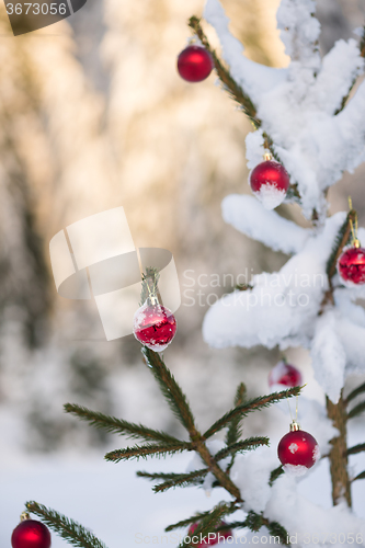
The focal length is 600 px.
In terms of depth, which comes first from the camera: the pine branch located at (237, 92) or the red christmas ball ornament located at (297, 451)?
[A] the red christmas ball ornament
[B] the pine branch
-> A
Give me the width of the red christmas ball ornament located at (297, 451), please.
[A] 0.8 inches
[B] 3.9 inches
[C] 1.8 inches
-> C
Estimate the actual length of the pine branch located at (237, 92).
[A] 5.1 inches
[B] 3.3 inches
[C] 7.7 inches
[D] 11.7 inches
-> D
